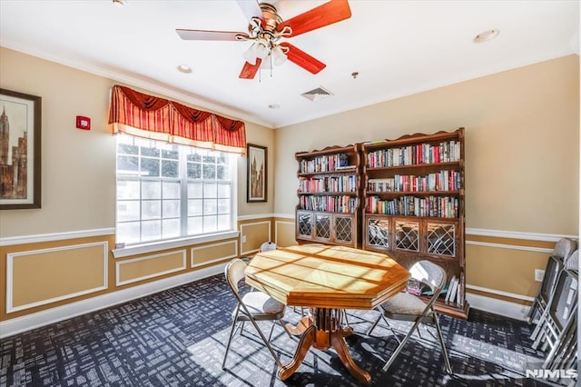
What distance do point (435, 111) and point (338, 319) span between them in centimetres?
273

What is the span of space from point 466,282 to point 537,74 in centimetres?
231

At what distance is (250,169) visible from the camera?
4.39 m

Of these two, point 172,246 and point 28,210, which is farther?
point 172,246

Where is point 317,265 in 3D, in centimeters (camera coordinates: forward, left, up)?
(201, -22, -60)

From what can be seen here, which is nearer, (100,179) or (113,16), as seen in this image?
(113,16)

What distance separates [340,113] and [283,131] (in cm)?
123

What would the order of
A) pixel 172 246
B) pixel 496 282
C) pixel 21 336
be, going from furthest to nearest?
pixel 172 246 → pixel 496 282 → pixel 21 336

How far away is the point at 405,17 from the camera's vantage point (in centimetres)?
191

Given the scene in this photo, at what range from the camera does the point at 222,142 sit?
3.84 meters

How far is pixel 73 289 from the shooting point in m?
2.58

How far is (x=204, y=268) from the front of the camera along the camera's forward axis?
376 cm

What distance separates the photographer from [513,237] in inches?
101

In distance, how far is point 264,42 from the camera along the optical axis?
5.70 ft

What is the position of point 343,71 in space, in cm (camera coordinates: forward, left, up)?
(276, -60, 139)

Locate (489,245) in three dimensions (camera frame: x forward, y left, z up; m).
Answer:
(2.70, -2.21, -0.58)

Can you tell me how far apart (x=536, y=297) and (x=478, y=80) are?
2.33 m

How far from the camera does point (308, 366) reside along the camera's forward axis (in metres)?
1.84

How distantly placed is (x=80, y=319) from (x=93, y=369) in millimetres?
997

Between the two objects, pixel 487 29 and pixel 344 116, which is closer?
pixel 487 29

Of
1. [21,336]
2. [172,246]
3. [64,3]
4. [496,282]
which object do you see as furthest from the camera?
[172,246]

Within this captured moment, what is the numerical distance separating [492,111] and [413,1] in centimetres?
169

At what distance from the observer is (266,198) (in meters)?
4.68
